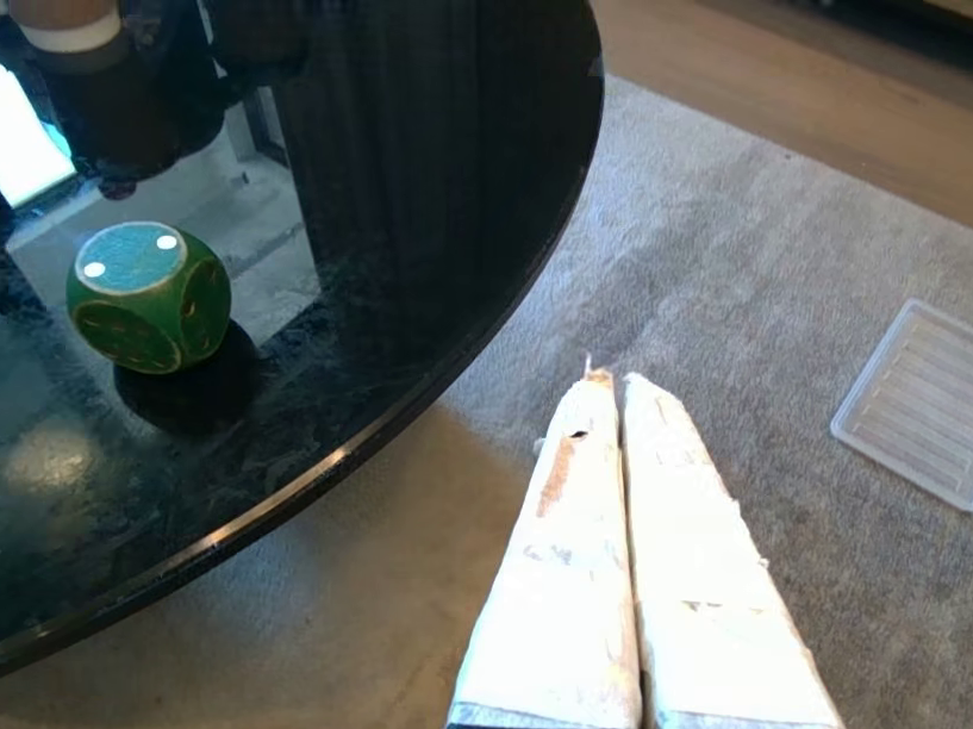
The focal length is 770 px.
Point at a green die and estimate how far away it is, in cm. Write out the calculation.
Pixel: (147, 284)
Endpoints: (126, 366), (172, 228)
Size in the image = √((172 - 126)² + (366 - 228)²) = 145 px
Real size ≈ 6.6 cm
Depth = focal length · real size / size in the image = 770 · 6.6 / 145 = 35.0 cm
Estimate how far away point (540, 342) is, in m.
0.967
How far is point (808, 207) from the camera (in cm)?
114.4
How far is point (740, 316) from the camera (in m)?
1.012
